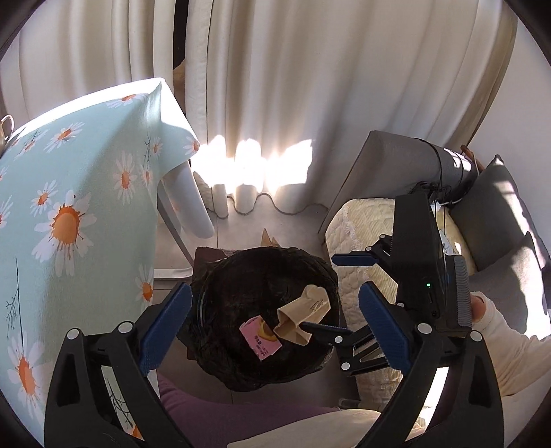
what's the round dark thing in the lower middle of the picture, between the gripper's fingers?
it's an open bin with a black bag lining it.

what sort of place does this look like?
it looks like a room inside a home, with pale curtains and soft furniture.

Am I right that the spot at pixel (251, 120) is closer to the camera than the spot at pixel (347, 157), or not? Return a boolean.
True

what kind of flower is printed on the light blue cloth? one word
daisies

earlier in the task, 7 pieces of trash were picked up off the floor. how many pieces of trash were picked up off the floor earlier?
7 pieces

